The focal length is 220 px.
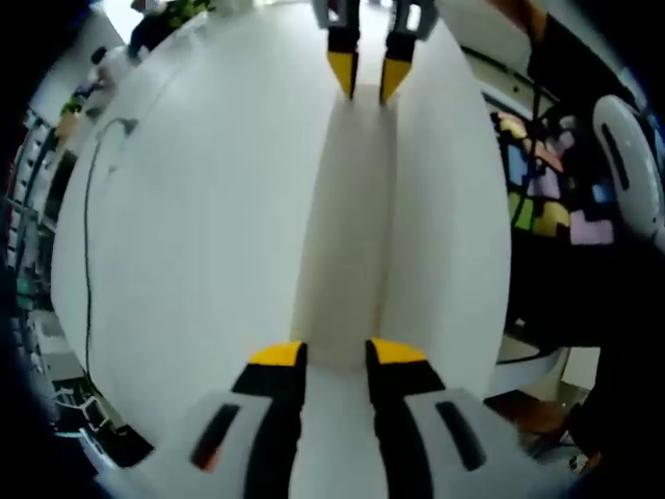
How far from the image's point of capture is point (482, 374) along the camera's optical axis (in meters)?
0.135

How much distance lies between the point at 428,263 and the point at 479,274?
0.049m

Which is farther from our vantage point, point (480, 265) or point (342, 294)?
point (480, 265)

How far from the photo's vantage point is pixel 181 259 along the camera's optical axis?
16.8 cm

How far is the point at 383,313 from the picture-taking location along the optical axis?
15.2 cm

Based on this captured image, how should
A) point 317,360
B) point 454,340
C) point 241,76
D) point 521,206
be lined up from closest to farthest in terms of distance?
1. point 317,360
2. point 454,340
3. point 521,206
4. point 241,76

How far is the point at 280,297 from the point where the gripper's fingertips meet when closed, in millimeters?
55

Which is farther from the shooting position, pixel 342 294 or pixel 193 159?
pixel 193 159

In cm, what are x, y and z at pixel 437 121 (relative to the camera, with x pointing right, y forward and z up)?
(10.3, 18.4, 13.2)

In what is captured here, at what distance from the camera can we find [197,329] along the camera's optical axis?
0.155 meters

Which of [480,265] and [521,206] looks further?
[521,206]

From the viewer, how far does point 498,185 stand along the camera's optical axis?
0.168 meters

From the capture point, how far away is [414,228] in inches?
6.43

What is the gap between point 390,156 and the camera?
14.5cm

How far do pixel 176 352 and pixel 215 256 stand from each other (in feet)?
0.367

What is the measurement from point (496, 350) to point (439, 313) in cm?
7.5

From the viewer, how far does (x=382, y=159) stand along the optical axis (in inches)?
5.62

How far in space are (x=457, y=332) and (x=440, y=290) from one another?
39mm

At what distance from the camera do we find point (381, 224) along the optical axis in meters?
0.133

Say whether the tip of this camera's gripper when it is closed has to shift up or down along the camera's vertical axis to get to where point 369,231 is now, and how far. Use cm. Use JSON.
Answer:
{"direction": "up", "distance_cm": 6.0}

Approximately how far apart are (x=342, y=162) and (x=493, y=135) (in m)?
0.192

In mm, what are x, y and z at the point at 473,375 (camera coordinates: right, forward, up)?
(115, 136, -111)

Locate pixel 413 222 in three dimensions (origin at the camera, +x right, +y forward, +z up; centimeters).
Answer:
(5.8, 16.4, 1.9)

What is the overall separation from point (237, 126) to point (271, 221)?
12.9cm

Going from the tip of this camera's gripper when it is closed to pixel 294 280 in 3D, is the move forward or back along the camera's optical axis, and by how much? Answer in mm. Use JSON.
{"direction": "forward", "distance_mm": 36}

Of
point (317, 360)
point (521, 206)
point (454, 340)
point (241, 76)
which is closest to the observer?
point (317, 360)

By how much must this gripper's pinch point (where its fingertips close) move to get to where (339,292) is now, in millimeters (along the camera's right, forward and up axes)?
(2, 0, 24)
